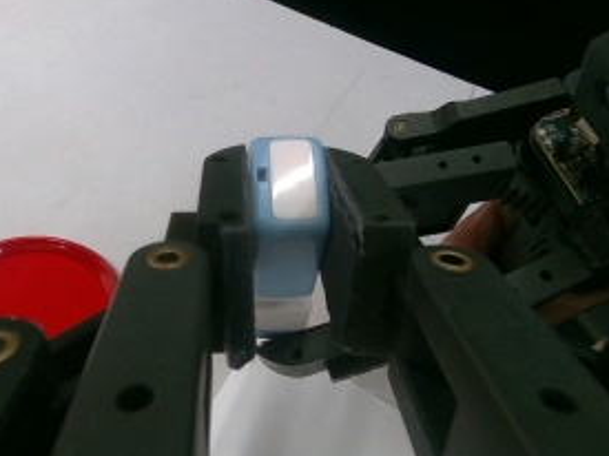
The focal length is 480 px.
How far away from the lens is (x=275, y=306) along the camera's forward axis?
115mm

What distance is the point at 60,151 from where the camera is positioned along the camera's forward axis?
25.5 centimetres

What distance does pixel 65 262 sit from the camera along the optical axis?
0.642 feet

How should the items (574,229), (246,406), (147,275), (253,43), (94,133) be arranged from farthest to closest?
(253,43) > (94,133) > (246,406) > (574,229) > (147,275)

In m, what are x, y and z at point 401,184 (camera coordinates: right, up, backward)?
(0.029, 0.013, -0.151)

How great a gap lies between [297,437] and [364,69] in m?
0.322

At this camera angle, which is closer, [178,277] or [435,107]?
[178,277]

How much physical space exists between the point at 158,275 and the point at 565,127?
0.439ft

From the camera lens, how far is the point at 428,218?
0.165 metres

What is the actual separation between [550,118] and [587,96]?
1.2 centimetres

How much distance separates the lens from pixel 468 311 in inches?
2.70

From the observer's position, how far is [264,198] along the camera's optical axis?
102mm

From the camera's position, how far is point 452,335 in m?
0.066

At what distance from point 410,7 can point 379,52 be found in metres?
0.219

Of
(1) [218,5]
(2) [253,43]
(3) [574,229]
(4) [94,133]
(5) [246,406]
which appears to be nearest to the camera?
(3) [574,229]

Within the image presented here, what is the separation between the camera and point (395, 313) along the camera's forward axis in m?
0.090

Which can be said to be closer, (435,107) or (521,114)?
(521,114)

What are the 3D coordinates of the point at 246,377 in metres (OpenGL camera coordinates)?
(-0.025, -0.063, -0.201)

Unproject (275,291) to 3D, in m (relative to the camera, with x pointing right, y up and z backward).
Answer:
(-0.007, -0.014, -0.110)

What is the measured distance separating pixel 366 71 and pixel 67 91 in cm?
24.4

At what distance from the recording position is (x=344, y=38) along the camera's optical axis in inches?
17.73

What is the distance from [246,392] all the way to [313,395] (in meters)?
0.029

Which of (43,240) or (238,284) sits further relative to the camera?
(43,240)
